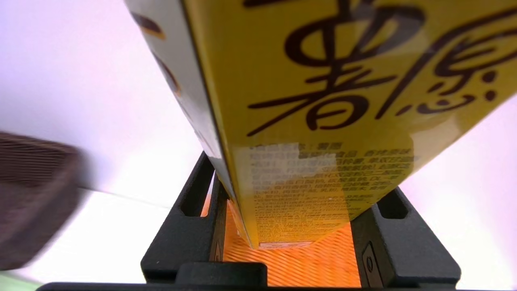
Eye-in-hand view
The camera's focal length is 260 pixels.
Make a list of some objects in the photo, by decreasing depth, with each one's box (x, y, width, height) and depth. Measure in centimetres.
brown basket: [0, 133, 80, 137]; 46.6 cm
orange mat: [223, 207, 138, 80]; 38.6 cm

